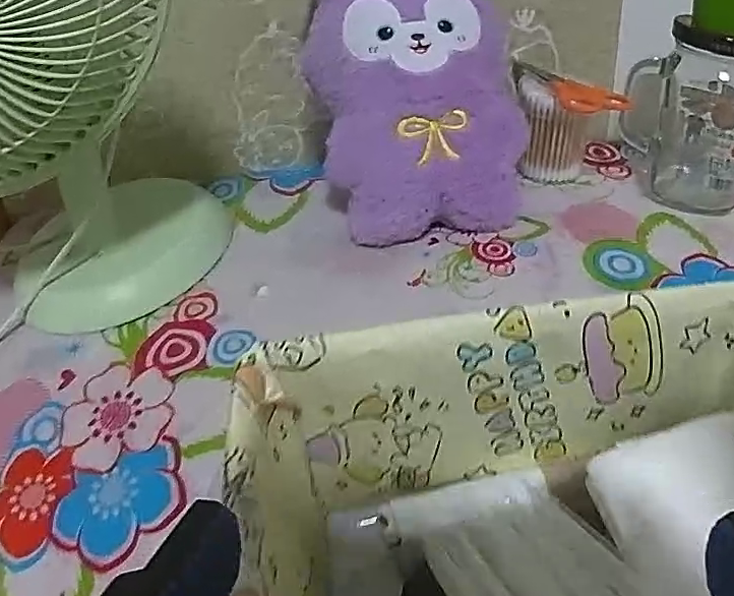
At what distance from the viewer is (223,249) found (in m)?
0.430

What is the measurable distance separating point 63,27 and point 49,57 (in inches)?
0.63

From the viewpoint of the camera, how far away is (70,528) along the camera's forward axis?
10.28 inches

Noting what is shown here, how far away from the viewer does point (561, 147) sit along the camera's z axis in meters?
0.450

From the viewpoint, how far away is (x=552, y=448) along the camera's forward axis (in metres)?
0.230

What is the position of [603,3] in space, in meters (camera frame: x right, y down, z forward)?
(0.187, -0.251, 0.454)

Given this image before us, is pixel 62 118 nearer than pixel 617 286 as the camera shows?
Yes

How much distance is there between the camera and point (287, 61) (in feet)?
1.549

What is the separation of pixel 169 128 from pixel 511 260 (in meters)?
0.305

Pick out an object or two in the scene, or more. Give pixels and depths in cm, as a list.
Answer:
- green lid (730, 1): 33.2 cm
- purple plush (422, 114): 37.9 cm
- white padded pack (676, 490): 14.7 cm
- yellow cartoon-print basket (544, 368): 20.9 cm

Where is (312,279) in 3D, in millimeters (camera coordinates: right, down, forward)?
(-35, -12, 395)

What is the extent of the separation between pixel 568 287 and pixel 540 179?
0.450 ft

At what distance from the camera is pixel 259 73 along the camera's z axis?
477 mm

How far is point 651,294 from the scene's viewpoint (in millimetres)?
201

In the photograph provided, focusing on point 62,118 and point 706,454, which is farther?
point 62,118

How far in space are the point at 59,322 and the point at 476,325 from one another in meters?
0.299

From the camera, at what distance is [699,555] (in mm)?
131

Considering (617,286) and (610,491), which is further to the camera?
(617,286)
